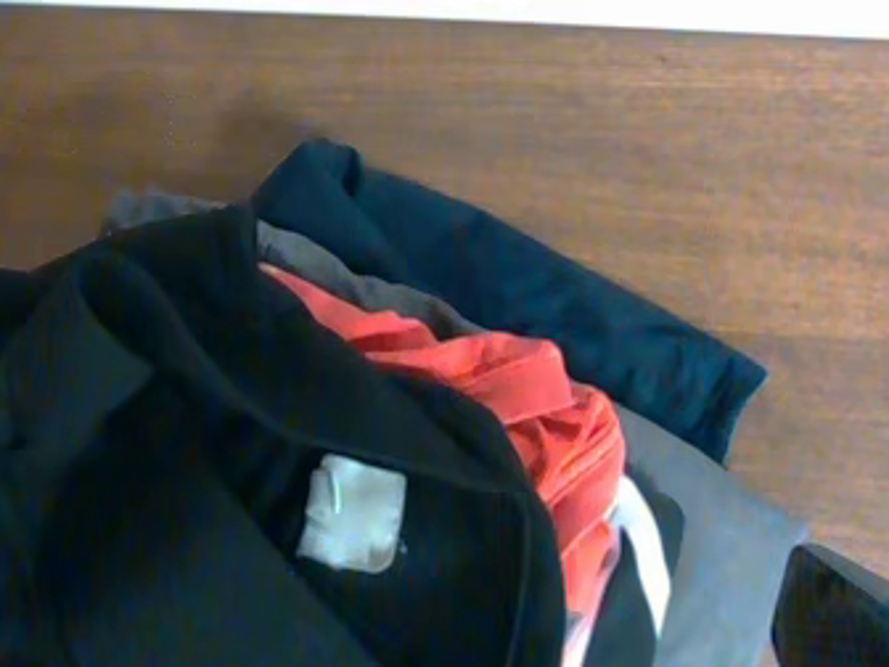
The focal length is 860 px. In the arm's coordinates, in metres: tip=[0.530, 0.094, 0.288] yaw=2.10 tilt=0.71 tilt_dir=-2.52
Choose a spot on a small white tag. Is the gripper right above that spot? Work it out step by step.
Small white tag: pixel (355, 498)
Going straight down, the gripper lands at: (402, 545)
Offset right in the picture ≈ -0.013 m
Offset up in the picture ≈ 0.012 m
Picture right, in the arm's axes = (cos(yaw), sin(yaw)) = (cos(2.10), sin(2.10)) = (-0.505, 0.863)
Picture up, in the arm's axes = (-sin(yaw), cos(yaw)) = (-0.863, -0.505)
Move = offset right × picture right + offset up × picture up = -0.013 × (-0.505, 0.863) + 0.012 × (-0.863, -0.505) = (-0.004, -0.017) m
Goal = tip + move = (0.530, 0.094) + (-0.004, -0.017) = (0.526, 0.077) m
Distance to move = √((-0.004)² + (-0.017)²) = 0.017 m
Lined up (within 0.02 m)? 0.017 < 0.02, so yes
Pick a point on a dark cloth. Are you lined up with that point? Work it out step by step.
Dark cloth: pixel (408, 236)
Going straight down, the gripper lands at: (402, 545)
Offset right in the picture ≈ -0.002 m
Offset up in the picture ≈ 0.129 m
Picture right, in the arm's axes = (cos(yaw), sin(yaw)) = (cos(2.10), sin(2.10)) = (-0.505, 0.863)
Picture up, in the arm's axes = (-sin(yaw), cos(yaw)) = (-0.863, -0.505)
Move = offset right × picture right + offset up × picture up = -0.002 × (-0.505, 0.863) + 0.129 × (-0.863, -0.505) = (-0.110, -0.067) m
Goal = tip + move = (0.530, 0.094) + (-0.110, -0.067) = (0.420, 0.027) m
Distance to move = √((-0.110)² + (-0.067)²) = 0.129 m
Lined up (within 0.02 m)? 0.129 ≥ 0.02, so no
